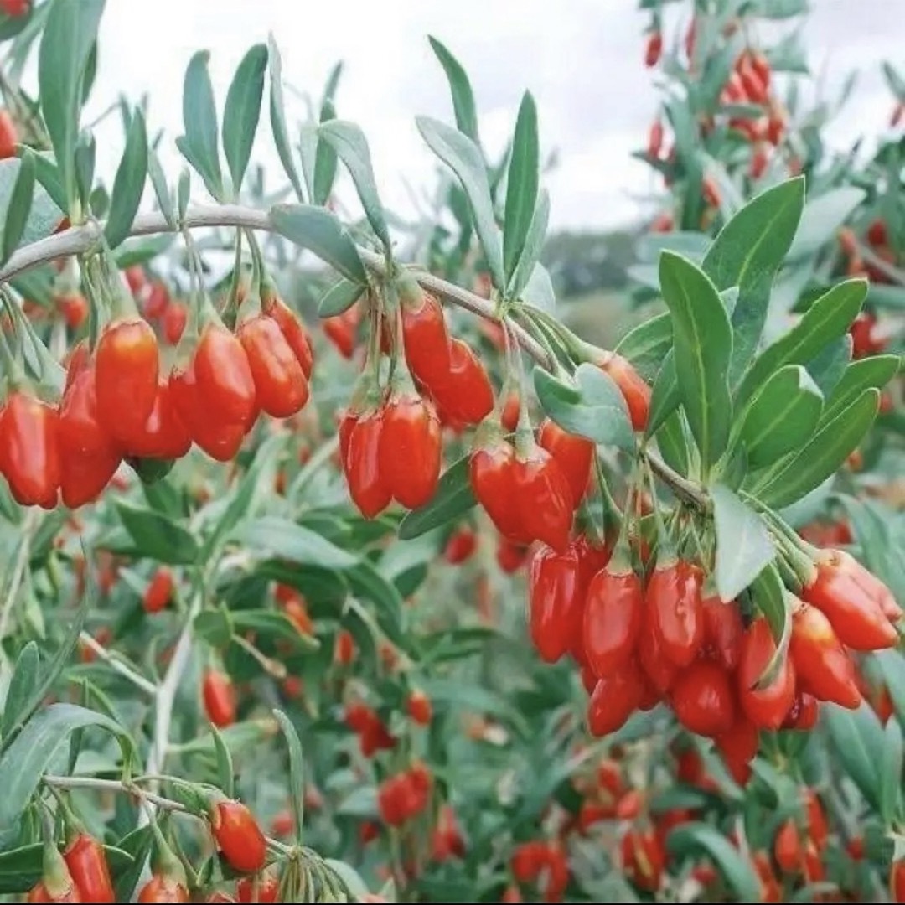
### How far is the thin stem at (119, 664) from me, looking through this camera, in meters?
approximately 0.484 meters

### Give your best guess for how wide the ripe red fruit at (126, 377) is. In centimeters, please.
approximately 0.9 centimeters

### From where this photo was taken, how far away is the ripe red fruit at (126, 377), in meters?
approximately 0.339 meters

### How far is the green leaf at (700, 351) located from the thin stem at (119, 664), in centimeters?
approximately 19.3 centimeters

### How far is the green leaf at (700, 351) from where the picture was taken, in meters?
approximately 0.334 meters

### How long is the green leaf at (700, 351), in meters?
approximately 0.030 meters

